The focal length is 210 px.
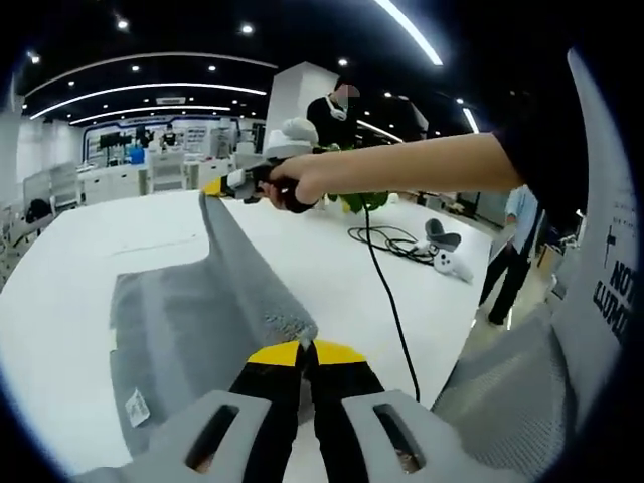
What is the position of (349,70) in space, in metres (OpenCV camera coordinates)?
(0.615, -3.094, 2.821)

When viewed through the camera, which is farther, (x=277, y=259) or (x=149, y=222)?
(x=149, y=222)

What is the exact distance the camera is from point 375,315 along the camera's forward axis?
0.346m

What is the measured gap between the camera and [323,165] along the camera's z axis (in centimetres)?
23.6

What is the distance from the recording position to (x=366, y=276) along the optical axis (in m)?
0.462

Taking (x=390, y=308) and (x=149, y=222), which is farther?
(x=149, y=222)

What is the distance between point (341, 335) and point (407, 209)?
47.35 inches

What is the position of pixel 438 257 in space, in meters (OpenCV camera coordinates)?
(0.361, 0.035, 0.552)

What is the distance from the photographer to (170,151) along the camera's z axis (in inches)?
82.28

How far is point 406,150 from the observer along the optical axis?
193 mm

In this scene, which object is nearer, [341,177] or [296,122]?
[341,177]

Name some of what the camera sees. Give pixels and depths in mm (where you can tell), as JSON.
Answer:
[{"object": "black cable", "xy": [388, 292]}, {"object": "white label", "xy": [138, 407]}, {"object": "grey towel", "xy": [191, 312], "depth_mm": 274}, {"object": "white table", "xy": [60, 272]}, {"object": "grey mesh chair", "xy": [502, 392]}, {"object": "person", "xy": [338, 106]}]

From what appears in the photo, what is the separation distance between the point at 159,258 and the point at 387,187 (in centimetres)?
46.0

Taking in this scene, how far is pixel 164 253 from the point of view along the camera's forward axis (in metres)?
0.400

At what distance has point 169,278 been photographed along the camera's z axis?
0.328 meters

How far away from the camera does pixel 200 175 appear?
2.286m

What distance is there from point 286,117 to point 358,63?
1.599 m

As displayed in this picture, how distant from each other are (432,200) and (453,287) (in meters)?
2.896
